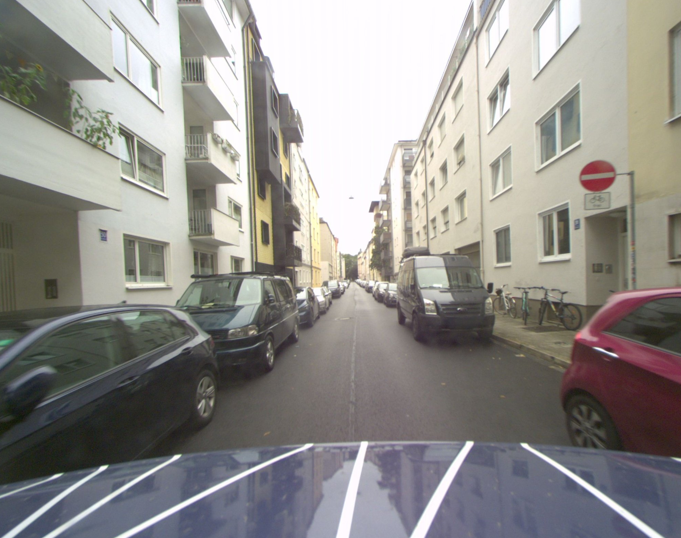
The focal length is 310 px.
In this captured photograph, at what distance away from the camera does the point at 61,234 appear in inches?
270

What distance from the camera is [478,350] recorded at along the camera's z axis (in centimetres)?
713

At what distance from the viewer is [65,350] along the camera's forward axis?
228cm

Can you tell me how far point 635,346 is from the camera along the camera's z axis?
2.00 meters

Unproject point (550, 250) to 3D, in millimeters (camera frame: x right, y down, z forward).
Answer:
(7065, -620, 9945)

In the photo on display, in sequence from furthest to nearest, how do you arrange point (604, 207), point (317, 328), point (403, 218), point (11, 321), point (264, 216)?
point (403, 218), point (264, 216), point (317, 328), point (11, 321), point (604, 207)

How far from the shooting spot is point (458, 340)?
8.47 m

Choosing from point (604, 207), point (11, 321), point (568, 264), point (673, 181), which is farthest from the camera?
point (568, 264)

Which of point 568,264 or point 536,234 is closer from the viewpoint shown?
point 568,264

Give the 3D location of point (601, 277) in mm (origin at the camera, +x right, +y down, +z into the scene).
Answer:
(6212, 194, 6909)

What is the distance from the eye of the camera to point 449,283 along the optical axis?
29.9 feet

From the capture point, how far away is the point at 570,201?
7.56m

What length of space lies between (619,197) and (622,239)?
1482mm

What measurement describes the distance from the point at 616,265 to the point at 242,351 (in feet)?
27.6

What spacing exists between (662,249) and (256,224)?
57.9ft

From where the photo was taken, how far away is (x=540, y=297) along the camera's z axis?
892 cm

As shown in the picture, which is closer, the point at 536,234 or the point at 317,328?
the point at 536,234

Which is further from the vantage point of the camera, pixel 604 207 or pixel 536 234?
pixel 536 234

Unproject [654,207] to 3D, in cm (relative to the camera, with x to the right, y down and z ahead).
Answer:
(544, -108, 503)

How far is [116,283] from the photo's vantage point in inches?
311

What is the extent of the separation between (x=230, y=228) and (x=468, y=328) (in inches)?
383

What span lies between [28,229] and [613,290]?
12827mm

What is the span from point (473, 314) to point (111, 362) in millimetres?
6633
